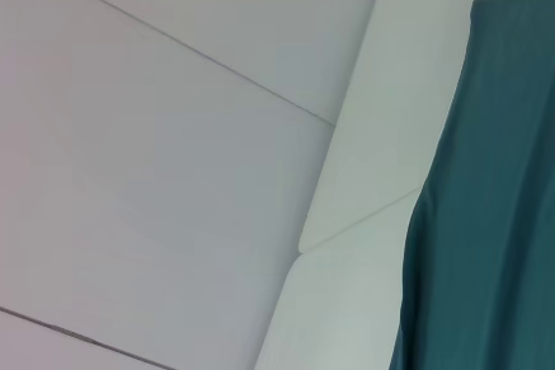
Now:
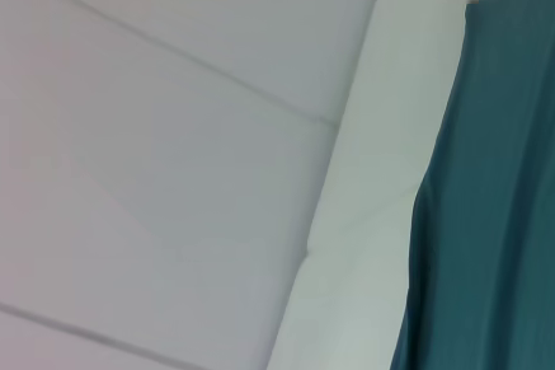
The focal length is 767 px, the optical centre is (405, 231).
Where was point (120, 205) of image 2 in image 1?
[108, 200]
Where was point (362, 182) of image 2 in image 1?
[359, 183]
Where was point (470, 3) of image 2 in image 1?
[476, 1]
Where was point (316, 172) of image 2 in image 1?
[312, 171]
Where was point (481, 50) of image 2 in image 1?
[486, 51]
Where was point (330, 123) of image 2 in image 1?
[328, 121]
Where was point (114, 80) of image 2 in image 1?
[107, 71]
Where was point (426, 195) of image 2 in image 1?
[425, 199]
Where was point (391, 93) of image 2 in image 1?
[391, 92]
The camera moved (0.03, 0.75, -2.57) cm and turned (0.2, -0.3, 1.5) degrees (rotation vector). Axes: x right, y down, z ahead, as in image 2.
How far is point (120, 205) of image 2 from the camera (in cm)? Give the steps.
In image 1: (108, 200)
Lens distortion: small
Corrected for the turn = (108, 200) rotated by (-0.2, 0.3, -1.5) degrees = (112, 210)
Disparity in x = 112 - 120 = -8 px, too small to triangulate
Depth ≈ 94.0 cm
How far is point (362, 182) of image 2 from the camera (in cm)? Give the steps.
In image 1: (359, 183)
Lens distortion: small
Corrected for the turn = (359, 183) rotated by (-0.2, 0.3, -1.5) degrees = (362, 187)
Disparity in y = 187 - 182 = 5 px, too small to triangulate
Depth ≈ 90.8 cm
